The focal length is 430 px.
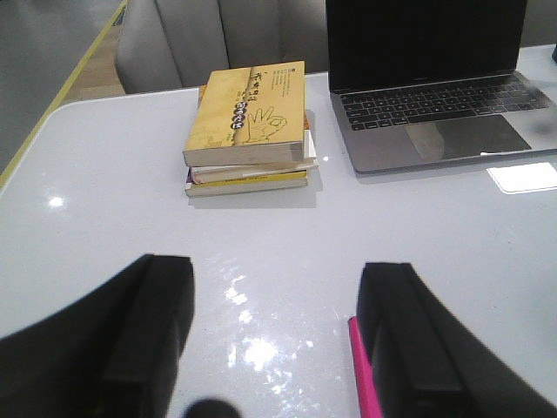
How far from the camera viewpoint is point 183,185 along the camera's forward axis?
55.7cm

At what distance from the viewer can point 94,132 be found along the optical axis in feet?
2.214

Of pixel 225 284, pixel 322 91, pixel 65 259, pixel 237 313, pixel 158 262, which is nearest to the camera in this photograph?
pixel 158 262

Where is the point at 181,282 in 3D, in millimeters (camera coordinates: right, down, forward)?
(-23, 22, 102)

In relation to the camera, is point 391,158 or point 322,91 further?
point 322,91

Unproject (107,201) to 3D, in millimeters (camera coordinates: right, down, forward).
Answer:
(-218, 15, 546)

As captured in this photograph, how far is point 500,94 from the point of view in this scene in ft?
2.082

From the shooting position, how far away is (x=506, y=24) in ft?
2.128

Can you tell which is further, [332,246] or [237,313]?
[332,246]

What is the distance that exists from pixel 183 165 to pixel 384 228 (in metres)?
0.287

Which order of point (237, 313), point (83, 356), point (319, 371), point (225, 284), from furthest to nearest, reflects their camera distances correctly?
point (225, 284) > point (237, 313) > point (319, 371) > point (83, 356)

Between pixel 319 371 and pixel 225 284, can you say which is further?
pixel 225 284

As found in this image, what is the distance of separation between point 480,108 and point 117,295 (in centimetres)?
62.8

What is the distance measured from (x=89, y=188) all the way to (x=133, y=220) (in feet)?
0.337

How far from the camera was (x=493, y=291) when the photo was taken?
398mm

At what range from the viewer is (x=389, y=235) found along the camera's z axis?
45.9 centimetres

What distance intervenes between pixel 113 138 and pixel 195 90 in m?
0.174

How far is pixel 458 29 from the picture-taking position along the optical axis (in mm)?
647

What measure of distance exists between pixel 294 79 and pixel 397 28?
180 mm

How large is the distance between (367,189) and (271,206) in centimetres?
11.9

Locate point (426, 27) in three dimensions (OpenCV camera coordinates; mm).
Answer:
(221, -243, 643)

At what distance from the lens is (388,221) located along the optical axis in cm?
47.5

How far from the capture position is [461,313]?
0.384 meters
